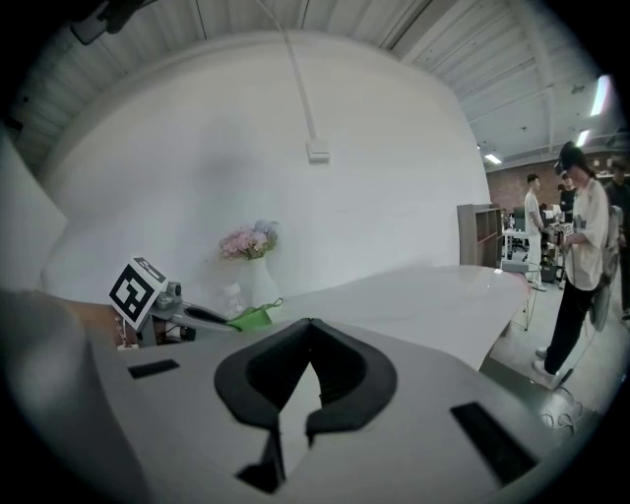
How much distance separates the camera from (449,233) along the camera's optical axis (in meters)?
0.799

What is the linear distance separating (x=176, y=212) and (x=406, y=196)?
41.86 inches

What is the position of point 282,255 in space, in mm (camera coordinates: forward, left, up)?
(570, 124, -26)

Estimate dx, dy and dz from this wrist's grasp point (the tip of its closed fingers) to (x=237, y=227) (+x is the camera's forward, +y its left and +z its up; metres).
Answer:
(0.418, 0.281, 0.133)

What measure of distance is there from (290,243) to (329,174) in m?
0.331

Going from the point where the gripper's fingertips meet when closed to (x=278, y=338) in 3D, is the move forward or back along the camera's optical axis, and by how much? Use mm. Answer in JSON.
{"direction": "back", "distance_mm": 27}

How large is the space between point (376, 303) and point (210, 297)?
24.51 inches

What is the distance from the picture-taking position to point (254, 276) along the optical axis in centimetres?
45.7

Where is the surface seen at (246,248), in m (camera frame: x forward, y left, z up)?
(0.401, 0.191, 0.001)

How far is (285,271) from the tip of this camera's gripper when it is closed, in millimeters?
484

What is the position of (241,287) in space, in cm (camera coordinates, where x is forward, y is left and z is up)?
(54.1, 28.3, -15.4)

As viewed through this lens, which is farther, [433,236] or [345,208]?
[433,236]

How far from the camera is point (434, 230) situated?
0.756 m

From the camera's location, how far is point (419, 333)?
268 mm

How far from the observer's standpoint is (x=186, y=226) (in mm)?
476

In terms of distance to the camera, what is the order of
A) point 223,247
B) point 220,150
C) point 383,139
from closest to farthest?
1. point 223,247
2. point 220,150
3. point 383,139

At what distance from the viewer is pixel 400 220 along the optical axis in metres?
0.686

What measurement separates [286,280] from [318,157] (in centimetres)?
50.4

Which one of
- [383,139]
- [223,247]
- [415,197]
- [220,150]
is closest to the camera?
[223,247]

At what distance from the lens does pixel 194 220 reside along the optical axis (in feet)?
1.583

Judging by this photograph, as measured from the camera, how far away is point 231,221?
1.700 ft

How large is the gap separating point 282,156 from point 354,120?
0.429 m

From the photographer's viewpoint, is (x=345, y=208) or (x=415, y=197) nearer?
(x=345, y=208)

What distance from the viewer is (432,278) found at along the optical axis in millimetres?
498

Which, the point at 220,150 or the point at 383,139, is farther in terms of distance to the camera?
the point at 383,139

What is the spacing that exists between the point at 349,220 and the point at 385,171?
327 millimetres

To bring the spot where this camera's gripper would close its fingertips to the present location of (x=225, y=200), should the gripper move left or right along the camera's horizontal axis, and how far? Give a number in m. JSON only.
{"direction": "left", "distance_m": 0.328}
